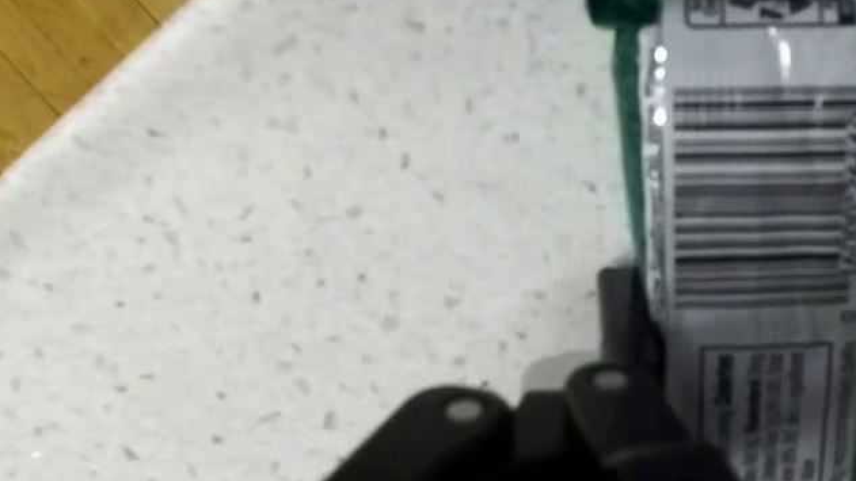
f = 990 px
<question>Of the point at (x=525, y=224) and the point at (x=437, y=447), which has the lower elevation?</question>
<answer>The point at (x=525, y=224).</answer>
